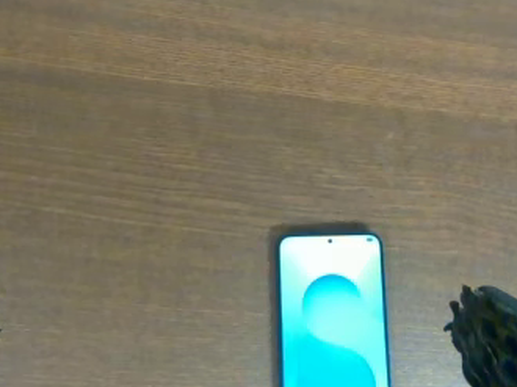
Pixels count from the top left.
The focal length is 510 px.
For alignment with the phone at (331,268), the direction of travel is right.
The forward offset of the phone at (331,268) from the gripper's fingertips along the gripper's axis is 0.207 meters.
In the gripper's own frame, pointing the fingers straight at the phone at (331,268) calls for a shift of 0.069 meters right and 0.173 meters down.
